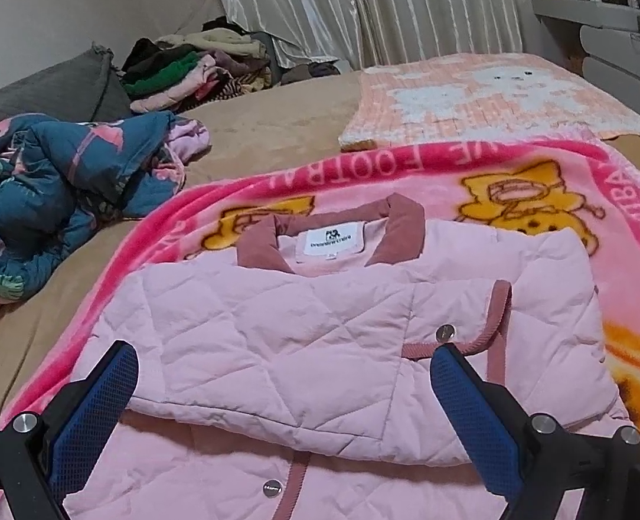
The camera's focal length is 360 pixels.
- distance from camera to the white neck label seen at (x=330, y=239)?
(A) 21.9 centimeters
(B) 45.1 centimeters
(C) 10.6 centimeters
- B
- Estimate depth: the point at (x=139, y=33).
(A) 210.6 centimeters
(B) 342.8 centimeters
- A
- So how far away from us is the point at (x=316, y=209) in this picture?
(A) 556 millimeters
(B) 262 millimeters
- A
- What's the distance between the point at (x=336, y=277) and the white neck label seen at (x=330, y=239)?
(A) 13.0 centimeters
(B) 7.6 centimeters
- A
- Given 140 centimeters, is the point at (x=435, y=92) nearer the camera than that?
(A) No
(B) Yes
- B
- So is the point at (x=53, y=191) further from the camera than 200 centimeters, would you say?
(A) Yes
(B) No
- B
